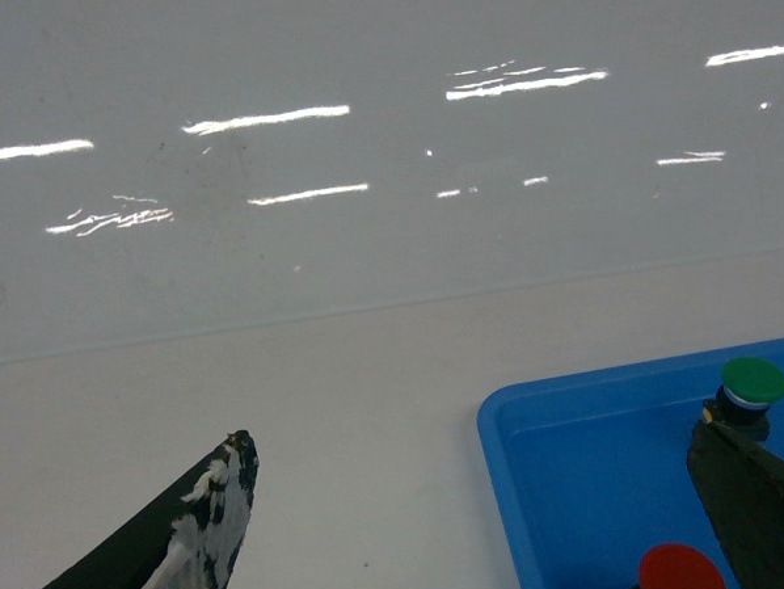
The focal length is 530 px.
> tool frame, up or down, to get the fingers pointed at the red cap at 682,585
down
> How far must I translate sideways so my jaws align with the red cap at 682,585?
right 10.5 cm
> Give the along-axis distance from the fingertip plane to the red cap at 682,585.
7.0 cm
